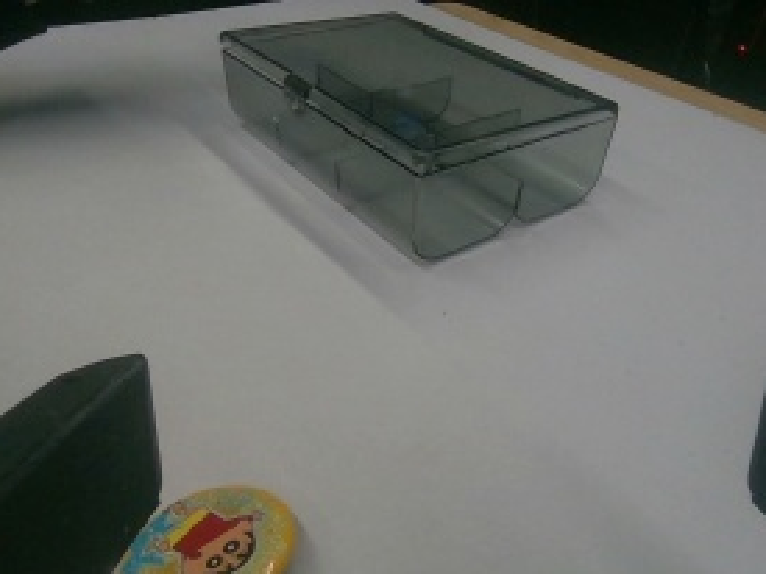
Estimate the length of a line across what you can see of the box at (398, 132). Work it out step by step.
Actual size ≈ 20.2 cm
Edge pixels: (223, 61), (572, 203)
Apparent size = √((572 − 223)² + (203 − 61)²) = 377 px
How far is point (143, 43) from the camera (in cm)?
48.1
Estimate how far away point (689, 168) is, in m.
0.35
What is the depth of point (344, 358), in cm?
21.8
